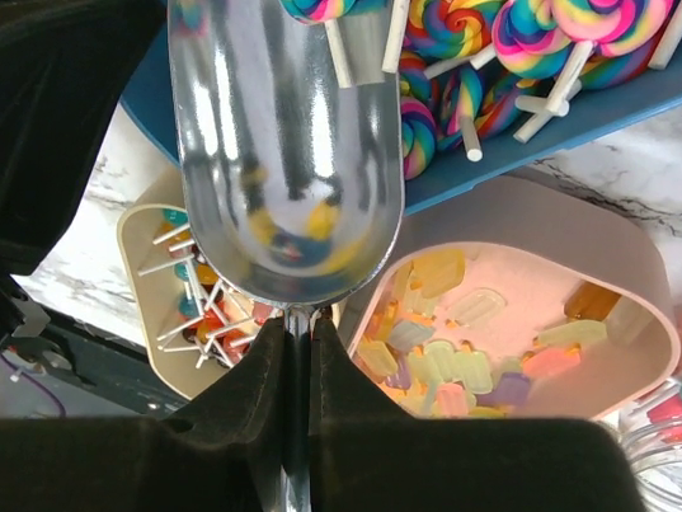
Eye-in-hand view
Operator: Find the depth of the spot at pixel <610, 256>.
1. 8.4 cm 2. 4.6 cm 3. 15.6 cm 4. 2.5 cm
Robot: 3. 15.6 cm
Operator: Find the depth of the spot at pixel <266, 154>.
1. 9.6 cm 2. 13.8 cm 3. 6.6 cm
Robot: 2. 13.8 cm
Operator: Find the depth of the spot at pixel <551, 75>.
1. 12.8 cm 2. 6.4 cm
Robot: 1. 12.8 cm
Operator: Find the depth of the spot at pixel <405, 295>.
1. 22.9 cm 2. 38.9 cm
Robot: 1. 22.9 cm
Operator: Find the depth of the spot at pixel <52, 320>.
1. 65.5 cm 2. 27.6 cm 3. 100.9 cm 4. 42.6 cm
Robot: 4. 42.6 cm
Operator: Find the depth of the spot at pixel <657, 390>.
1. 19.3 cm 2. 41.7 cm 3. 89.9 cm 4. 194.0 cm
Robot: 1. 19.3 cm
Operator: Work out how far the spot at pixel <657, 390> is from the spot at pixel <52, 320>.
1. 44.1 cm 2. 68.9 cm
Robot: 1. 44.1 cm
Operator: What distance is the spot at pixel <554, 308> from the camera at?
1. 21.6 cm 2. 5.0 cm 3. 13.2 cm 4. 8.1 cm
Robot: 1. 21.6 cm
